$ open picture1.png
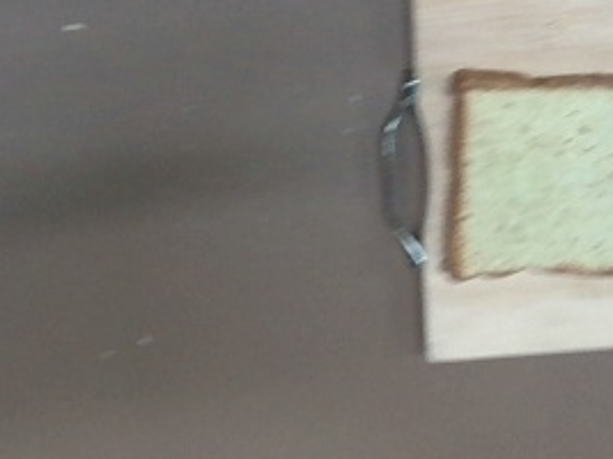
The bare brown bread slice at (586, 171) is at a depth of 49 cm.
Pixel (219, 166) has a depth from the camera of 49 cm.
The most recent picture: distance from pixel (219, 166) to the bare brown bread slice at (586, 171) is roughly 20 cm
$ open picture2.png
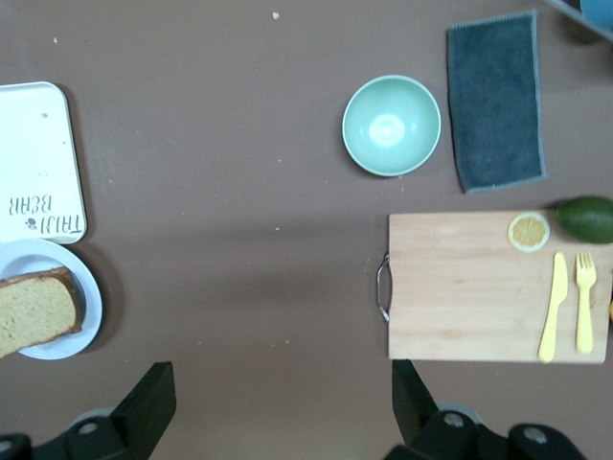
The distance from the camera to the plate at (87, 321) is 63 cm.
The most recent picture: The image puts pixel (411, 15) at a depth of 53 cm.
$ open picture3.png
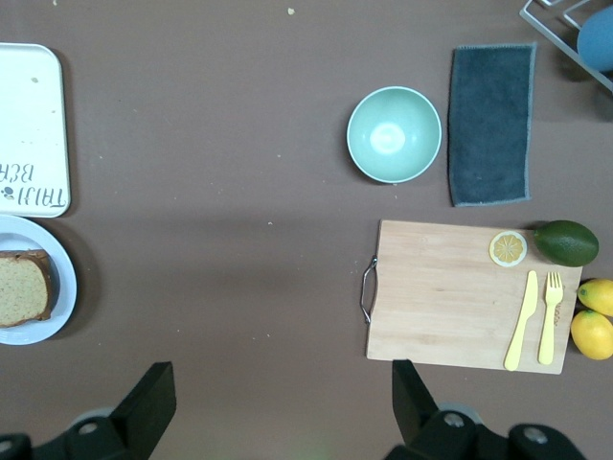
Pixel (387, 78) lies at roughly 56 cm from the camera.
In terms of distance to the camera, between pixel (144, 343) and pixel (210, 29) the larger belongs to pixel (144, 343).
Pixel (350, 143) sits 54 cm from the camera.
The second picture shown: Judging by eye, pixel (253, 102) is 57 cm from the camera.
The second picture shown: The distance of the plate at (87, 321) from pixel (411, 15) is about 71 cm.
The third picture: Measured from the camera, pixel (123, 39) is 56 cm away.
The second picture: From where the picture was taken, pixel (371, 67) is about 55 cm away.
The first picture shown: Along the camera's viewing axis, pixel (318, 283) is 52 cm out.
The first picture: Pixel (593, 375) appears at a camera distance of 55 cm.
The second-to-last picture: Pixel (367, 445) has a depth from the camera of 64 cm.
